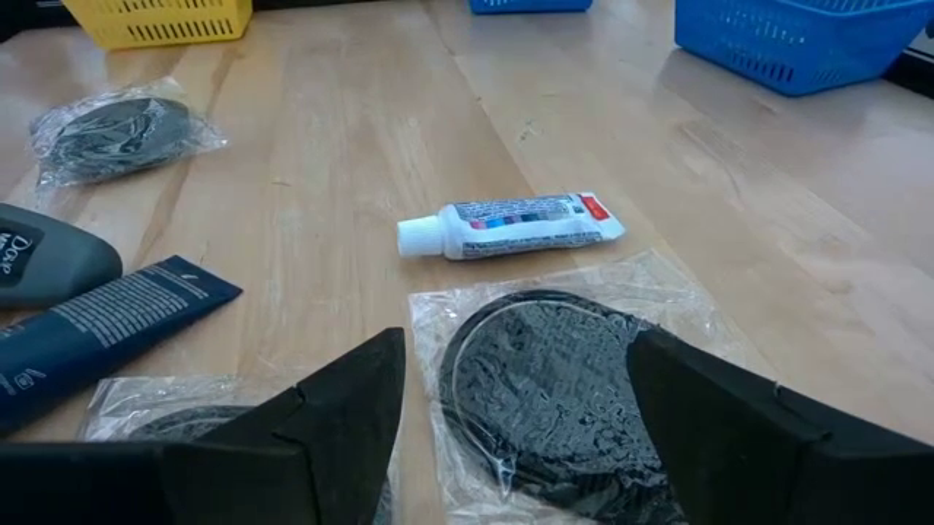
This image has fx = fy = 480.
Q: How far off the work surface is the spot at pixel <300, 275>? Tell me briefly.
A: The spot at pixel <300, 275> is 0.000 meters above the work surface.
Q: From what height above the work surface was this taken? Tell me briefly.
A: The camera is 0.144 meters above the work surface.
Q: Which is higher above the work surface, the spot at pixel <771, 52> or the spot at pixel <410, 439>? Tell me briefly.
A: The one that's higher is the spot at pixel <771, 52>.
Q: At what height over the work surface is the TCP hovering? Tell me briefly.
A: The fingertips are 0.056 meters off the work surface.
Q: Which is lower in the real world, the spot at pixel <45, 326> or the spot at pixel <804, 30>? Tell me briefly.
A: The one that's lower is the spot at pixel <45, 326>.
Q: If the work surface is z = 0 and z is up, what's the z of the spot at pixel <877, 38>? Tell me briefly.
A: Relative to the work surface, the height of the spot at pixel <877, 38> is 0.039 meters.
